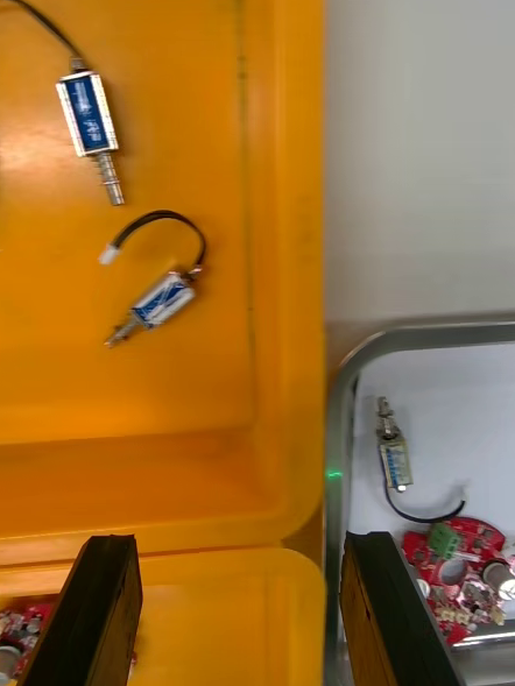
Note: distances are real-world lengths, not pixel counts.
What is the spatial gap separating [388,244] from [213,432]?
135mm

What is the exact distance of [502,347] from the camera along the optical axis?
256 millimetres

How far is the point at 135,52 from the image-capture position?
189 mm

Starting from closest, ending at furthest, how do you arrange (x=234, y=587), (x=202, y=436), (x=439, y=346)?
1. (x=439, y=346)
2. (x=202, y=436)
3. (x=234, y=587)

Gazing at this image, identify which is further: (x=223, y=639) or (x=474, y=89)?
(x=223, y=639)

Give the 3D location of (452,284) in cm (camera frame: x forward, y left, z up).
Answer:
(24.2, -10.2, 3.1)

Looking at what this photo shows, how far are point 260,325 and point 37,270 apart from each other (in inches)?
4.36

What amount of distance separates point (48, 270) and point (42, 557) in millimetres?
127

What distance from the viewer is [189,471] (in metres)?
0.222

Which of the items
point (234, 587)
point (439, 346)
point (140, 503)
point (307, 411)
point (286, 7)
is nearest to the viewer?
point (286, 7)

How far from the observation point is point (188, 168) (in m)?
0.207

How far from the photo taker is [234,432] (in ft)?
0.822

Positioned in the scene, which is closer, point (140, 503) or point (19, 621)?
point (140, 503)

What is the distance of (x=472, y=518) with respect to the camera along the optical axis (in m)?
0.292

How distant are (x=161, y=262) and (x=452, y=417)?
184 millimetres

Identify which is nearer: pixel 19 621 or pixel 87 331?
pixel 87 331

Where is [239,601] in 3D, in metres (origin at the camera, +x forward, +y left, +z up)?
(0.294, 0.012, -0.165)

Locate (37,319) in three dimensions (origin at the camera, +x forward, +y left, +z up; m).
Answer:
(0.222, 0.108, 0.012)

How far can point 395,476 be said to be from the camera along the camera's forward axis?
0.842 feet

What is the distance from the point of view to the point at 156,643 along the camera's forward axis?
298 mm

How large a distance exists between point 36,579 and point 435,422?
8.53 inches

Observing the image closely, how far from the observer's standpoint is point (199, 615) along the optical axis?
11.58 inches

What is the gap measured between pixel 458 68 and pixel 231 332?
0.164 m
